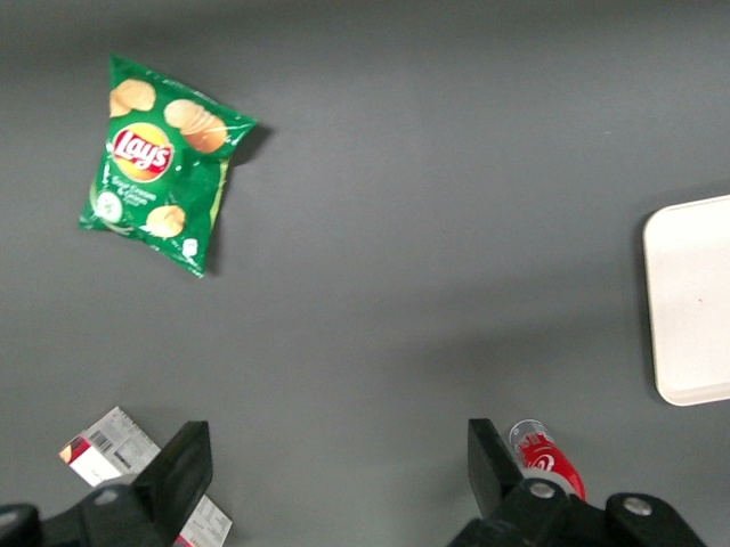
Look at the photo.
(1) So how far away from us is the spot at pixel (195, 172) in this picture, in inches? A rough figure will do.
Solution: 20
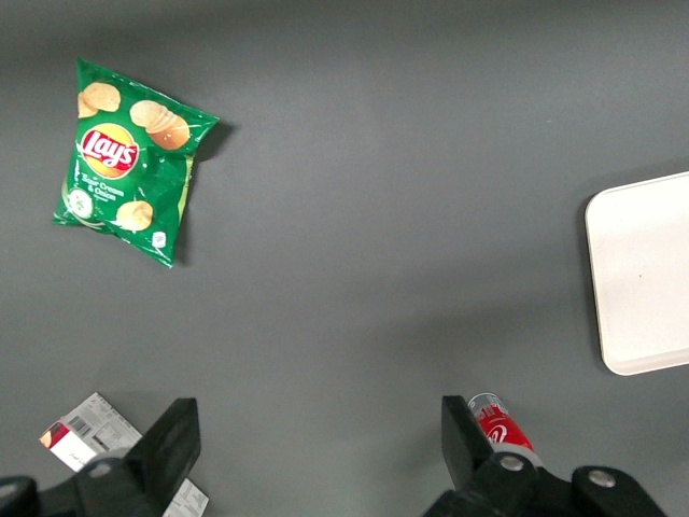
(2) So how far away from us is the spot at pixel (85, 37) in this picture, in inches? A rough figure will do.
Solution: 21
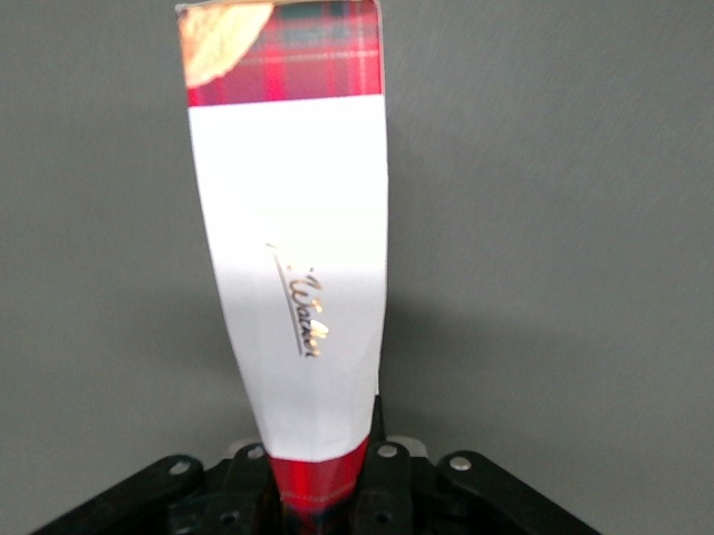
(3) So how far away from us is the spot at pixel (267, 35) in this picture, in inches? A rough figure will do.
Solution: 3
